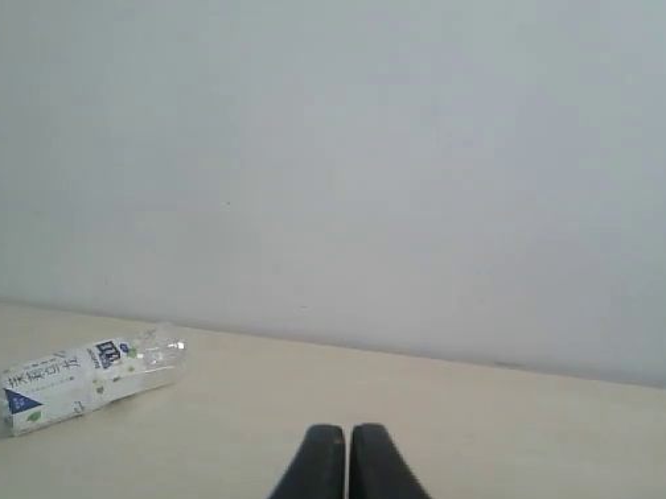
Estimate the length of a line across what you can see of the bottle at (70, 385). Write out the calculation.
True size ≈ 6.1 cm
Edges: (60, 353), (80, 414)
Apparent size = √((80 - 60)² + (414 - 353)²) = 64 px
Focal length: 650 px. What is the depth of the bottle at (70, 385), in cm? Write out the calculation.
Distance = focal length × true size / apparent size = 650 × 6.1 / 64 = 62.0 cm
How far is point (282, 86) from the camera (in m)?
0.672
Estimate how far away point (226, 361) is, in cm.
75.2
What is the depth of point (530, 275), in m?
0.739
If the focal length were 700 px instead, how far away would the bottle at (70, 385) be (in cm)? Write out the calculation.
Distance = focal length × true size / apparent size = 700 × 6.1 / 64 = 66.7 cm
